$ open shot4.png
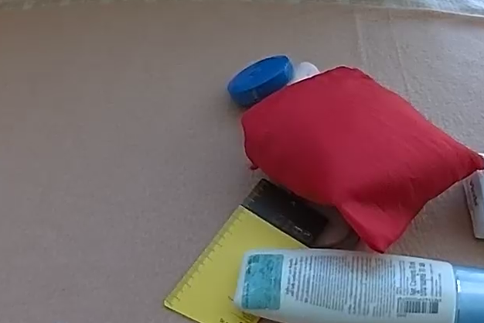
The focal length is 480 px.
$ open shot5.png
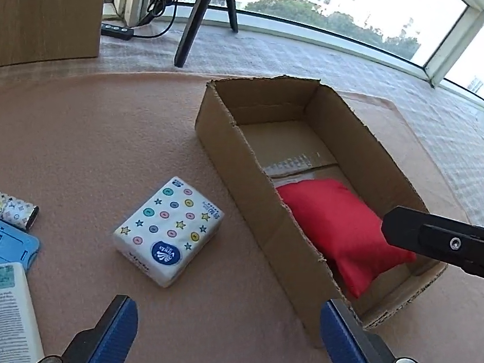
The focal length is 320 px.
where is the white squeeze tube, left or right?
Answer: Left.
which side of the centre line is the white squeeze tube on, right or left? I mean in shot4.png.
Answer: Right.
